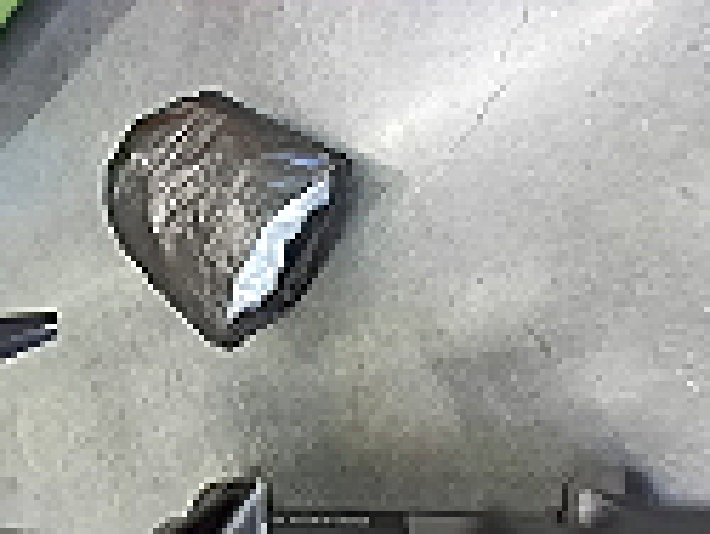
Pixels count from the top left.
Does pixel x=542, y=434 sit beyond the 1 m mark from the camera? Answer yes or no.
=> No.
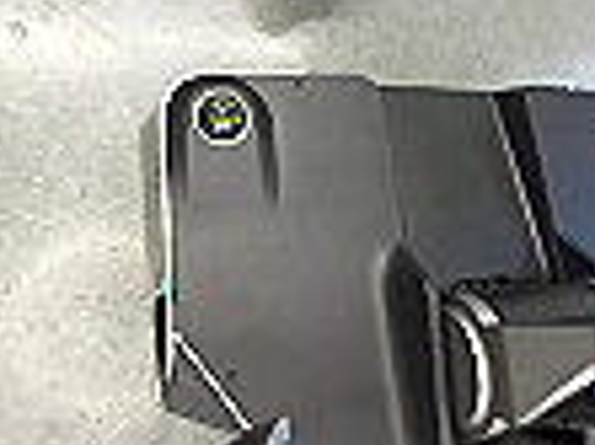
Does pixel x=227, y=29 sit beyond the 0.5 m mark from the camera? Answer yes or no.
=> Yes.
